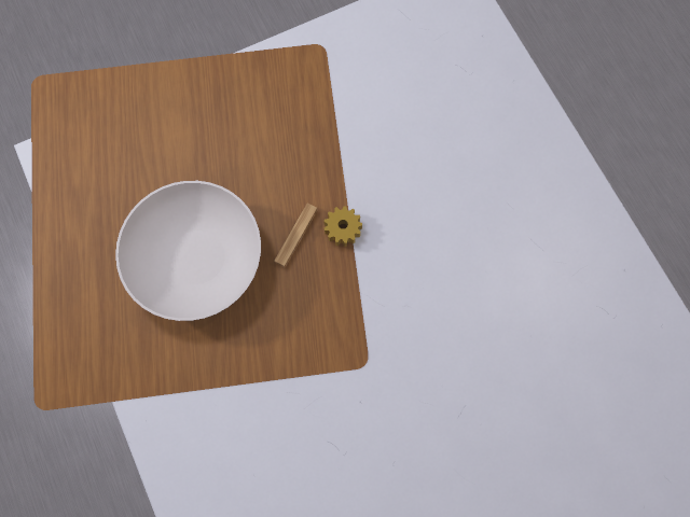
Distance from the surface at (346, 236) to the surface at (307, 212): 61 mm
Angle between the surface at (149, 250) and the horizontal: 36 degrees
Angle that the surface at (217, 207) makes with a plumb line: 46 degrees
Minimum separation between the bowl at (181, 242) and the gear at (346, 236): 84 mm
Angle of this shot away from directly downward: 13 degrees
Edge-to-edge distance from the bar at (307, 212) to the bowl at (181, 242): 27 mm
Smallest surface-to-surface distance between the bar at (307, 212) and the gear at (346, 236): 17 mm
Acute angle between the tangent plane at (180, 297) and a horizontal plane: 33 degrees
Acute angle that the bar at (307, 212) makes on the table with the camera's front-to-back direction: 27 degrees
